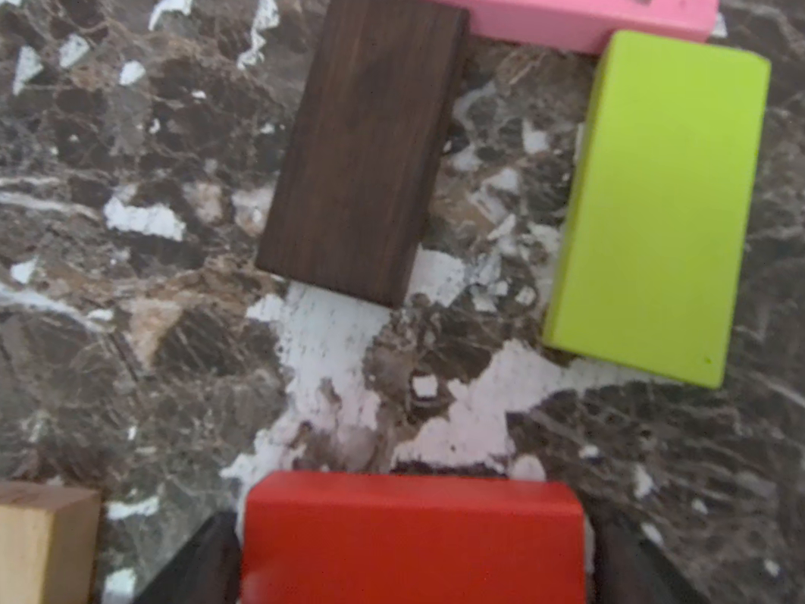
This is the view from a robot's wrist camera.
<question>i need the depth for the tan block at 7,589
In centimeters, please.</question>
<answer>9.7</answer>
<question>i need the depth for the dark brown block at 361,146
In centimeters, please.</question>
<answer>10.2</answer>
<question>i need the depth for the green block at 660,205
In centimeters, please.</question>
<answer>9.5</answer>
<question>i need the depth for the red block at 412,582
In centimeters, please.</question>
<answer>8.7</answer>
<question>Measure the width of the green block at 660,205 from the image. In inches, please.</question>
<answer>1.3</answer>
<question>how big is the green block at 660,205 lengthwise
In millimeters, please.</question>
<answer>60</answer>
